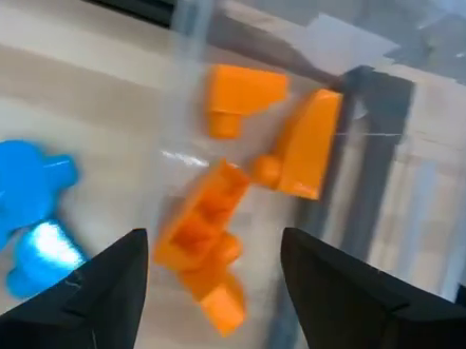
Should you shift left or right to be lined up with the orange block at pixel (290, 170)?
right
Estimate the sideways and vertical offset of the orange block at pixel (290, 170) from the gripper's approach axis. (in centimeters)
right 8 cm, down 4 cm
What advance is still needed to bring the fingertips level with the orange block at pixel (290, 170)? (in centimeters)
roughly 19 cm
